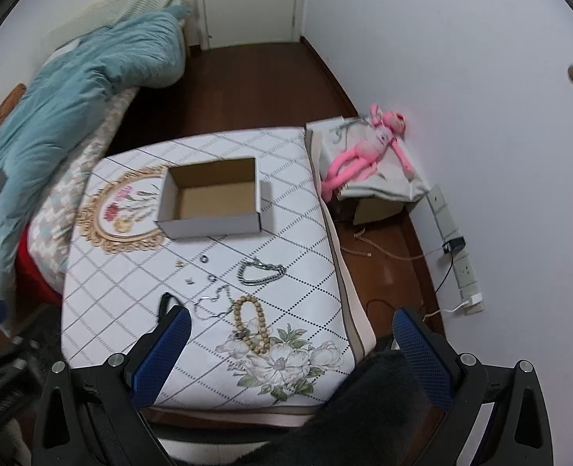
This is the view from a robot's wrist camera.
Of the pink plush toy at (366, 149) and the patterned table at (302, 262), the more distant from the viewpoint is the pink plush toy.
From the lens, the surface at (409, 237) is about 89.0 centimeters away.
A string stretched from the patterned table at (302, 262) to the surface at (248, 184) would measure 19.1 centimeters.
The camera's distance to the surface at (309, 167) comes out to 51.3 centimeters.
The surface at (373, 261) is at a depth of 87.9 centimeters.
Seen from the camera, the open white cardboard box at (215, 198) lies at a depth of 45.8 centimeters.
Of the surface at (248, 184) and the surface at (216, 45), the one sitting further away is the surface at (216, 45).
